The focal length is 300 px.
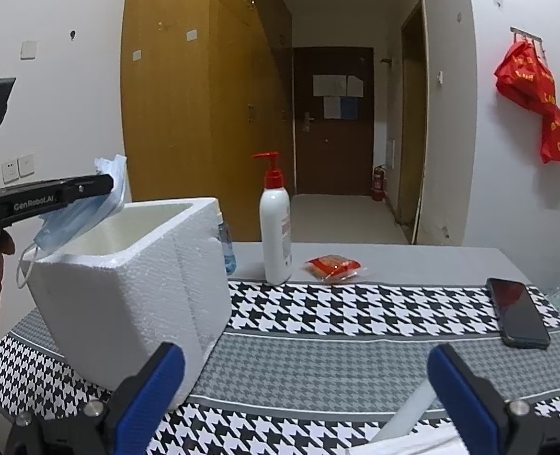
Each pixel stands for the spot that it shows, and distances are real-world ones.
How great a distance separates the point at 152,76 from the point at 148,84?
0.163ft

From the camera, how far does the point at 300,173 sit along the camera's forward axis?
3985mm

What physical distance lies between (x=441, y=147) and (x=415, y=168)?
107.5 centimetres

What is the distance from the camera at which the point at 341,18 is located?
3.12 meters

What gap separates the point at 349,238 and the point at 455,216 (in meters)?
1.23

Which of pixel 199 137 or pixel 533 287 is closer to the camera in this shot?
pixel 533 287

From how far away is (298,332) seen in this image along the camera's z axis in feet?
1.14

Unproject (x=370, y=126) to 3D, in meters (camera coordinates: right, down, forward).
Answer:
(1.153, -1.355, 3.571)

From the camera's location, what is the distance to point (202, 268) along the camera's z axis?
301 millimetres

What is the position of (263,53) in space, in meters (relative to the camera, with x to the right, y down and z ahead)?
(-0.172, -1.501, 2.203)

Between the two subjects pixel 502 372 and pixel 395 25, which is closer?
pixel 502 372

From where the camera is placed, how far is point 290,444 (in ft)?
0.66

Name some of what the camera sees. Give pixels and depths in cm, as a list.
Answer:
- black phone (518, 311): 30.5 cm
- table (329, 318): 36.7 cm
- mask (74, 221): 22.4 cm
- foam box (137, 284): 19.4 cm
- red packet (333, 267): 45.1 cm
- white pump bottle (276, 232): 42.6 cm

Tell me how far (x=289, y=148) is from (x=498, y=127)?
274.7cm

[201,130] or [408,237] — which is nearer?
[201,130]

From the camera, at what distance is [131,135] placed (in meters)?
1.51

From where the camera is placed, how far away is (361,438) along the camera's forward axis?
0.646ft

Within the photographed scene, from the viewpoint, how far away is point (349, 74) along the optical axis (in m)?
3.39
